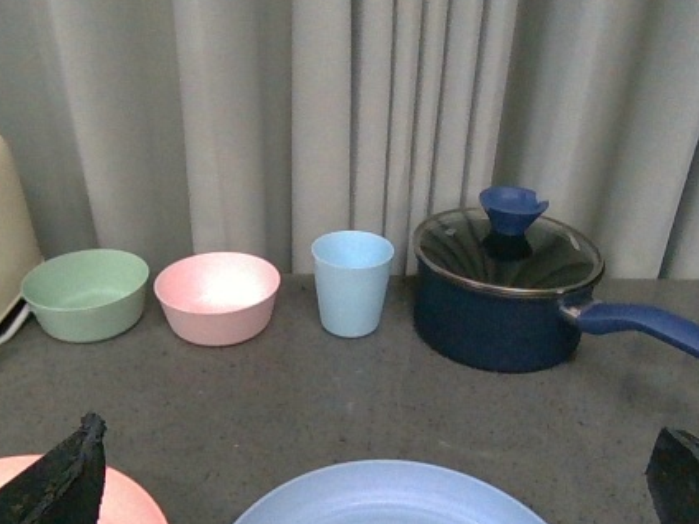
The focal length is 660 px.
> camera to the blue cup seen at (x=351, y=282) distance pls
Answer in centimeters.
About 58.6 cm
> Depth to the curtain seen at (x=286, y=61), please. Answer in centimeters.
About 64.8 cm
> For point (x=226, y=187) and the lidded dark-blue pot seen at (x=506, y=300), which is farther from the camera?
Point (x=226, y=187)
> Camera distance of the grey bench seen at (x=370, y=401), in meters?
About 0.537 m
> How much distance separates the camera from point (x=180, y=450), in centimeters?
About 47.6 cm
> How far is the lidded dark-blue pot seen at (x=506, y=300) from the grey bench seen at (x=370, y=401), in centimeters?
About 13.8 cm
